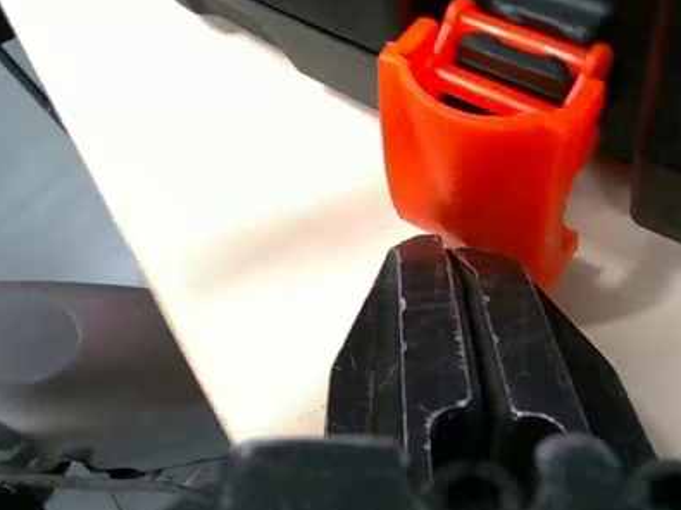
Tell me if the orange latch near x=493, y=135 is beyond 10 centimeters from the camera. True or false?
false

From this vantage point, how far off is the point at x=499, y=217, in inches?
4.0

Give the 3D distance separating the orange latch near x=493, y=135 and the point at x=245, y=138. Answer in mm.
75

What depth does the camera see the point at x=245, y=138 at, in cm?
14.8

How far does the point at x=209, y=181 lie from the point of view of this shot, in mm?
145

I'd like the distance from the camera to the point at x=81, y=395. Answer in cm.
32.3

